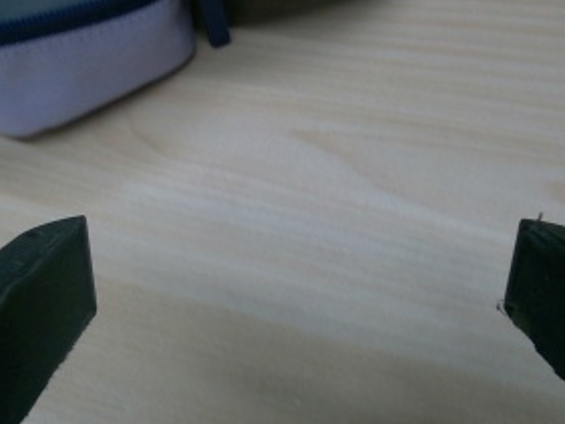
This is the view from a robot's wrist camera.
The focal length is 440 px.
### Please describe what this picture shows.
The picture shows a light wood-grain surface with two dark gripper fingers at the left and right edges and part of a pale lavender fabric item with dark blue trim at the upper left.

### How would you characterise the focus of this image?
Soft and somewhat blurry.

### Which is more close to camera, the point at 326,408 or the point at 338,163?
The point at 326,408.

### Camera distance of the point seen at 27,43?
About 0.133 meters.

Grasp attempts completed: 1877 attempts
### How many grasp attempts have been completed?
A total of 1877 grasp attempts have been completed.

